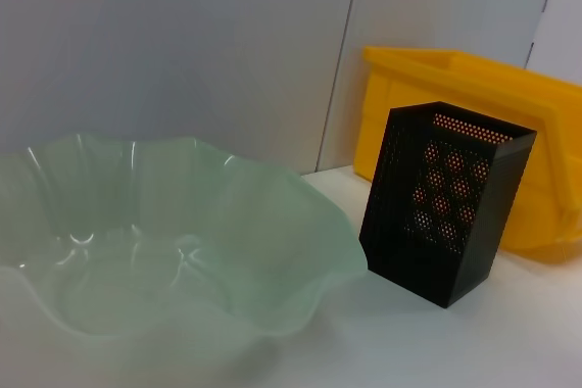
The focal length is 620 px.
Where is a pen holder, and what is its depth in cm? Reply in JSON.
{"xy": [445, 203], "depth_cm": 38.0}
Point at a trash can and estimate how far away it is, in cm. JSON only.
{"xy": [484, 102], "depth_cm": 47.7}
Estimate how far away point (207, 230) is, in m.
0.413
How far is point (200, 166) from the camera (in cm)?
41.8
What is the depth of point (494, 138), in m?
0.423
